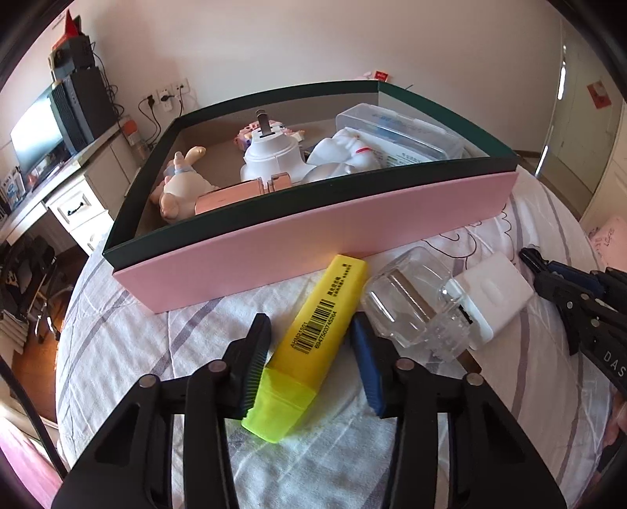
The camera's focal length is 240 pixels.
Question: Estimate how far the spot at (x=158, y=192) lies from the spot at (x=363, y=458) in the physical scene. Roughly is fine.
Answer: Approximately 20 cm

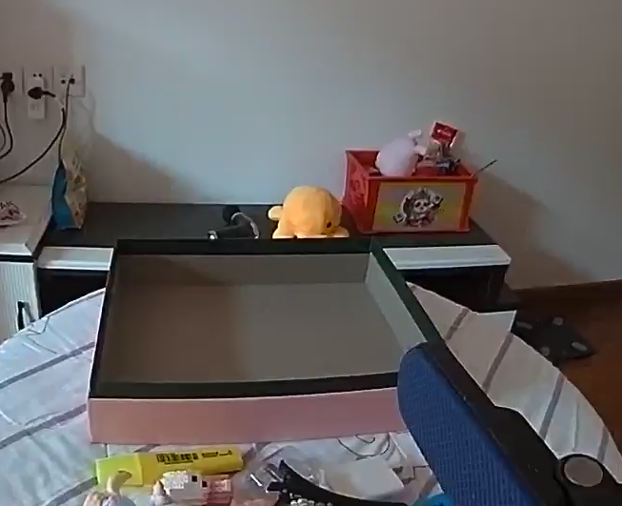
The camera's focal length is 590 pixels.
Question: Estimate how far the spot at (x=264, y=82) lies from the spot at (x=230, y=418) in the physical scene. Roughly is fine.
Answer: Approximately 124 cm

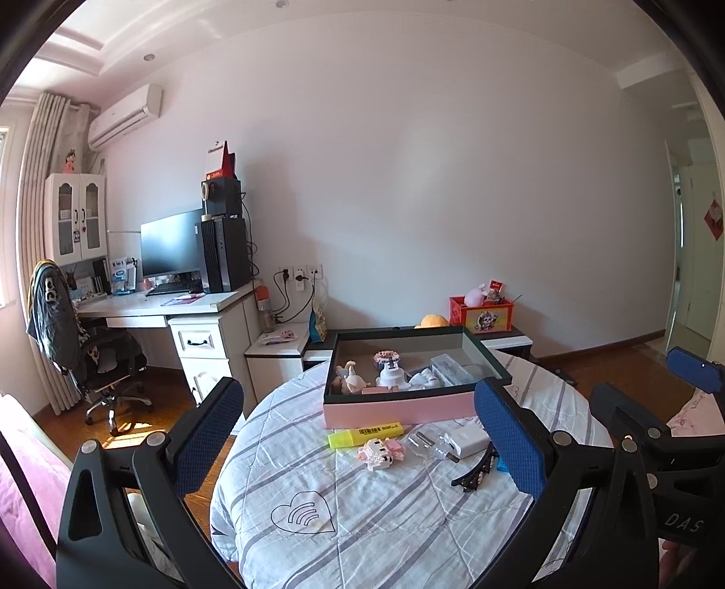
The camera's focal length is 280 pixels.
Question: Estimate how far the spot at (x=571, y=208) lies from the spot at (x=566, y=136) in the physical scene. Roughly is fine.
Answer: Approximately 53 cm

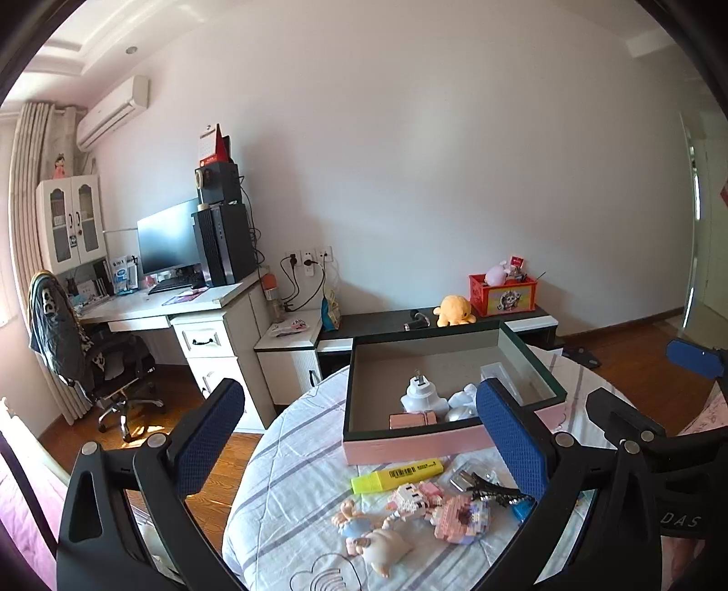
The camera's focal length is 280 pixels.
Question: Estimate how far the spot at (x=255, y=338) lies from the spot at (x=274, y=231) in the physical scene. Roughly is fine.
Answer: Approximately 58 cm

